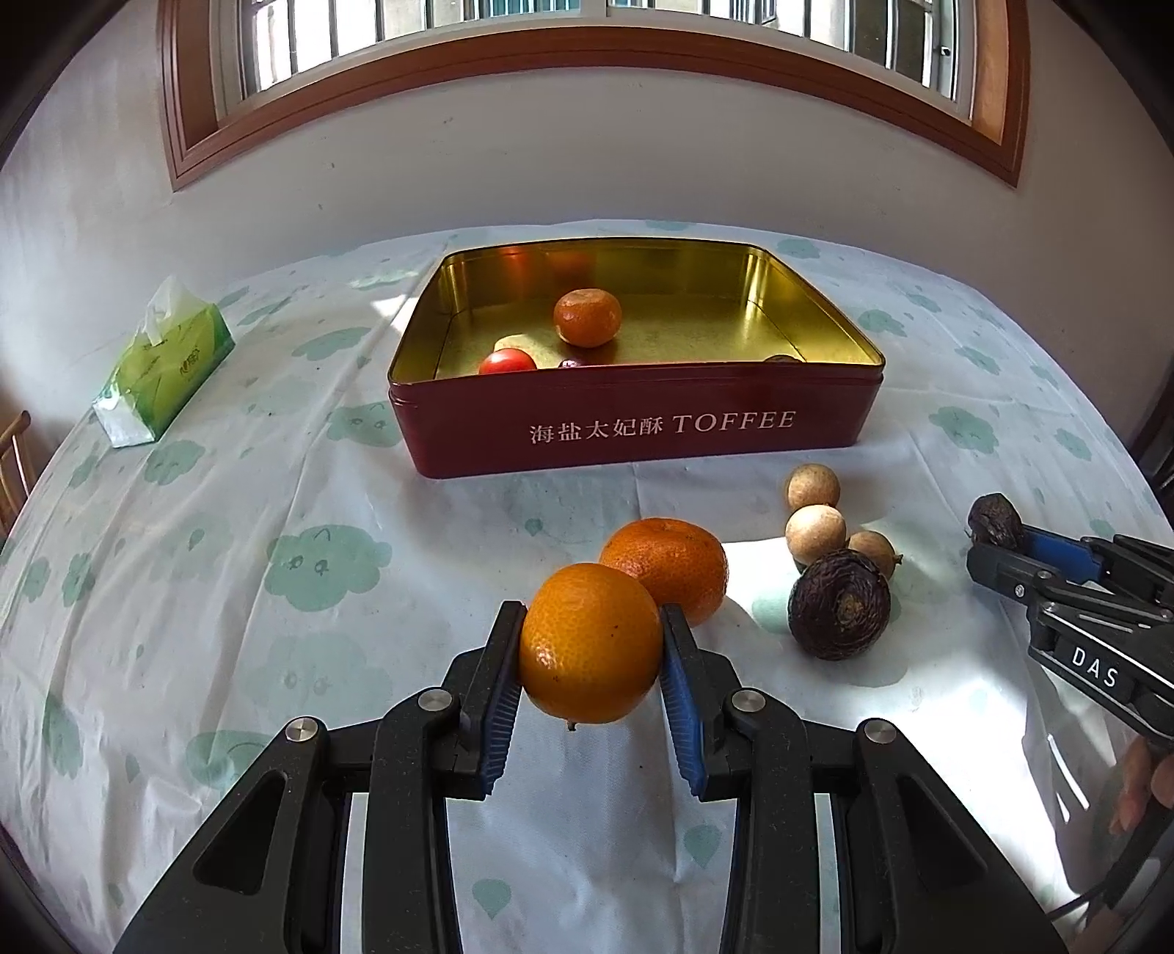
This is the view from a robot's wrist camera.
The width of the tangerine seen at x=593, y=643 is 33 millimetres.
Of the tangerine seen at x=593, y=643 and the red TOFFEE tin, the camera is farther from the red TOFFEE tin.
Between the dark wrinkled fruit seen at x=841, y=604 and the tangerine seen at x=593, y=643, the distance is 92 millimetres.
